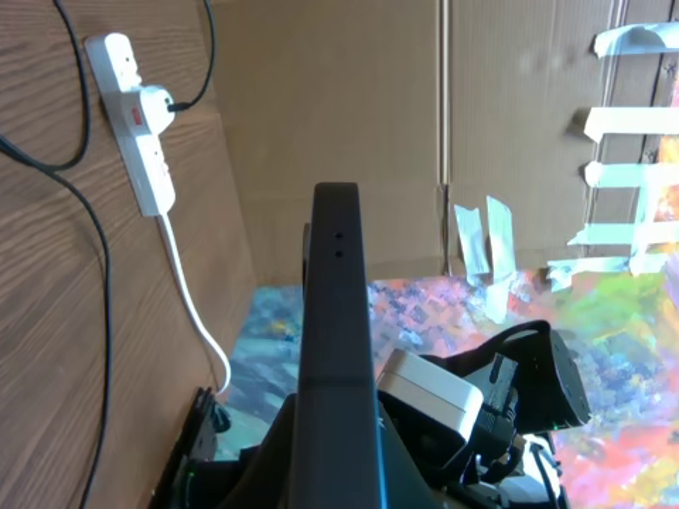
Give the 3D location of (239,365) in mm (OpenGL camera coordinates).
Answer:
(-257, -286, -1185)

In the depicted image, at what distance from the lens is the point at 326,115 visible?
887 millimetres

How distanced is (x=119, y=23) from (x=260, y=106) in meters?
0.353

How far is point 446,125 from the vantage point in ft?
2.904

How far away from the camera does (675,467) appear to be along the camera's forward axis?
4.152 feet

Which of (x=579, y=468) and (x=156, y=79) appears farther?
(x=579, y=468)

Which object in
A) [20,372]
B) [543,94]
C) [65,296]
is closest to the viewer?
[20,372]

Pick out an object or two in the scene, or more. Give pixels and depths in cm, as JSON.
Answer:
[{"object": "dark bar", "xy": [337, 299], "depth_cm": 8.6}, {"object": "cardboard wall", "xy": [327, 113], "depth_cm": 88.6}]

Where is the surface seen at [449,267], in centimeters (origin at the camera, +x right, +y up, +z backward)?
(24.4, -3.0, -102.3)

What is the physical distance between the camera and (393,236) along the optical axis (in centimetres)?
99.4

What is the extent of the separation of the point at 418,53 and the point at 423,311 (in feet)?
1.844

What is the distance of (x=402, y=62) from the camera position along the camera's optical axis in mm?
842

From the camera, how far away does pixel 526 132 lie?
34.76 inches

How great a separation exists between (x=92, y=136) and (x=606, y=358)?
1178 millimetres

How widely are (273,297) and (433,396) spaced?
935 millimetres

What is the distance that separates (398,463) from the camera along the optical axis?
2.59 inches

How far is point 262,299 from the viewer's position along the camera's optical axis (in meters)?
1.102

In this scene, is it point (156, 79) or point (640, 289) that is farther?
point (640, 289)
